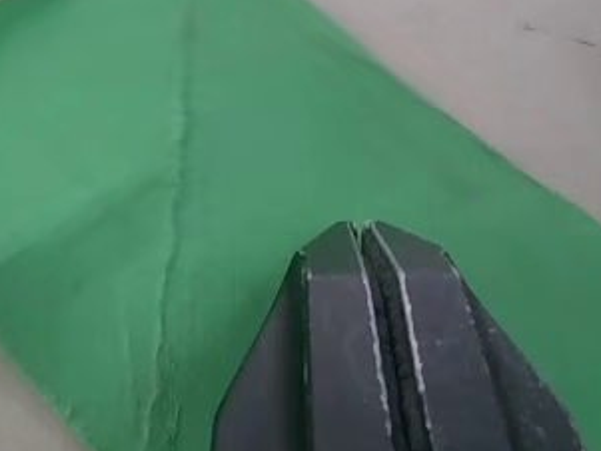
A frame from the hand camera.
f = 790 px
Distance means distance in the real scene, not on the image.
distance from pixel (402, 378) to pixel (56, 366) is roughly 45 millimetres
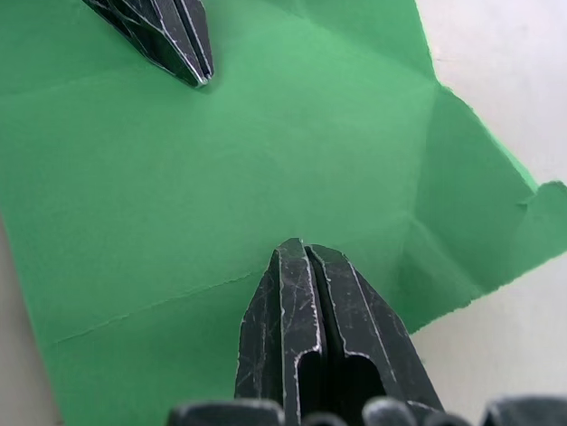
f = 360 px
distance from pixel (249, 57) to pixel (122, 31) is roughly 45 millimetres
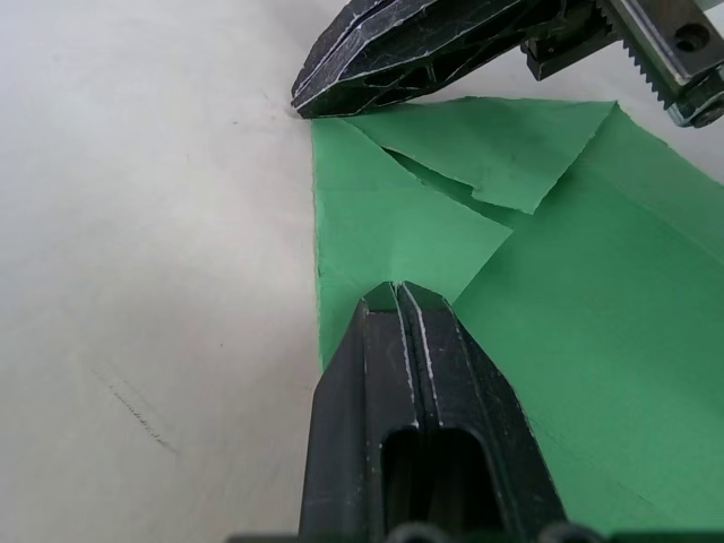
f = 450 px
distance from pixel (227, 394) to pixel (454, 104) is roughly 106 millimetres
